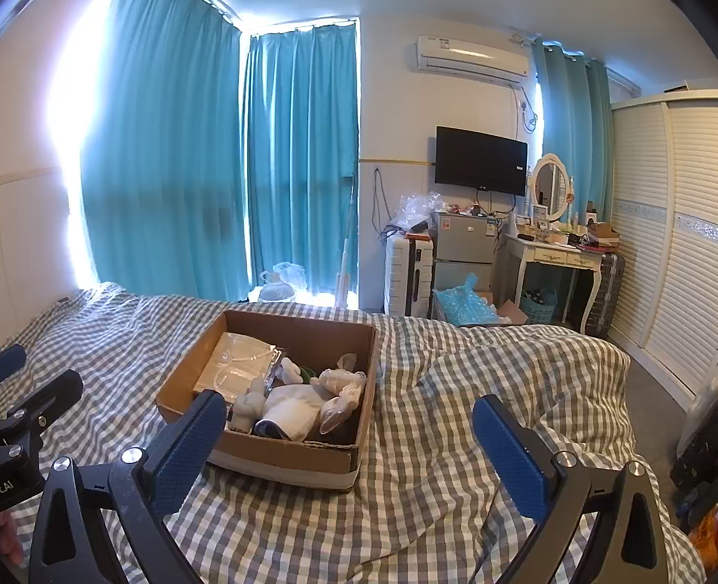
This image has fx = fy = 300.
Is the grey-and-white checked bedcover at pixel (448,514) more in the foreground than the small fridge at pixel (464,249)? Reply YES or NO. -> YES.
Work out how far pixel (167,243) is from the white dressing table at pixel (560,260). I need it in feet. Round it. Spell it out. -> Eight feet.
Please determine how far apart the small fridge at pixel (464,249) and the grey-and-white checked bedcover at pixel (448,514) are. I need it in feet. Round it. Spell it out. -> Six feet.
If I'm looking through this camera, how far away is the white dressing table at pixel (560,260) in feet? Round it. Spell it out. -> Six feet.
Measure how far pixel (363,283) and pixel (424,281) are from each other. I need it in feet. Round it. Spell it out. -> Two feet.
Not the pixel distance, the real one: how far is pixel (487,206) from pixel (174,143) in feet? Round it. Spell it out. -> Seven feet.
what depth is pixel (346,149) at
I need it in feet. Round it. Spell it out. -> Seven feet.
